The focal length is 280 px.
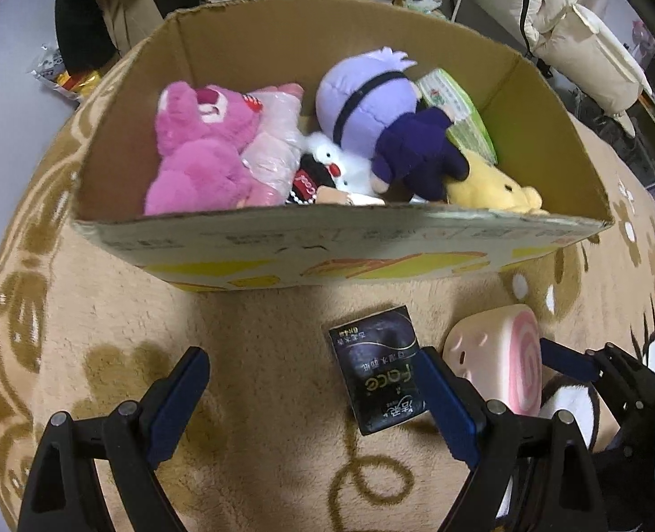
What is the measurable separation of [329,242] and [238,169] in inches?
2.75

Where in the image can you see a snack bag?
(62,73)

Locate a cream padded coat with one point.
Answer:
[585,49]

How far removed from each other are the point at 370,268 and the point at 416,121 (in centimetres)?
8.6

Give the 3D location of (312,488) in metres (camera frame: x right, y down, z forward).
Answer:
(-0.007, 0.134, 0.127)

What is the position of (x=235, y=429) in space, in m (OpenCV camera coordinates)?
(-0.053, 0.095, 0.134)

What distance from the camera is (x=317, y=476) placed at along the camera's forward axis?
131 millimetres

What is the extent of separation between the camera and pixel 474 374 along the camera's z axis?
12.6 cm

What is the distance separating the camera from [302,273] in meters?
0.125

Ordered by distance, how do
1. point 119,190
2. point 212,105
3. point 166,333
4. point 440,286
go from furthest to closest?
point 440,286 > point 166,333 > point 212,105 > point 119,190

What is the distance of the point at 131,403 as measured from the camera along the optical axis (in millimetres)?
62

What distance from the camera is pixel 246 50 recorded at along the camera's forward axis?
12.8 centimetres

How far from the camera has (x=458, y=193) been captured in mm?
143

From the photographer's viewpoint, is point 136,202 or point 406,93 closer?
point 136,202

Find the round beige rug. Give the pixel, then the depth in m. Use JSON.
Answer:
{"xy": [248, 430], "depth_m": 0.135}

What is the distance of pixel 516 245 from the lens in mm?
107

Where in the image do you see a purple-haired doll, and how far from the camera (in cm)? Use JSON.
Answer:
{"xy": [383, 116], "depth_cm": 13.3}

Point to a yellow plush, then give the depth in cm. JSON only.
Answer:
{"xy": [495, 188], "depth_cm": 13.0}

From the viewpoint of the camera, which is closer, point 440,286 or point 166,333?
point 166,333

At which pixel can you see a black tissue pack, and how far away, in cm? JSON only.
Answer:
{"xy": [376, 369], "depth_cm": 13.8}

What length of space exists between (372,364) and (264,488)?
0.337 feet

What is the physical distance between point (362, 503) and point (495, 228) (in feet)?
0.564

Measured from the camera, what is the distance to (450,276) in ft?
0.581
